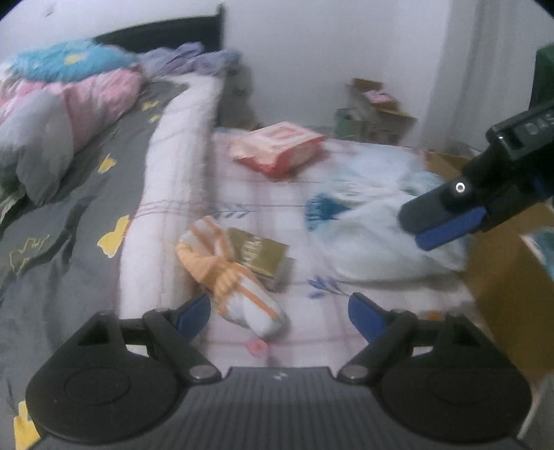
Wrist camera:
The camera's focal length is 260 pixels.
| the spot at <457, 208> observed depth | 12cm. |
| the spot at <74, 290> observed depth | 19cm. |
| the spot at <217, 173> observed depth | 45cm. |
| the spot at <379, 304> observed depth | 29cm. |
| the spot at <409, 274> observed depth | 28cm. |
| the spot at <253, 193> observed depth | 42cm. |
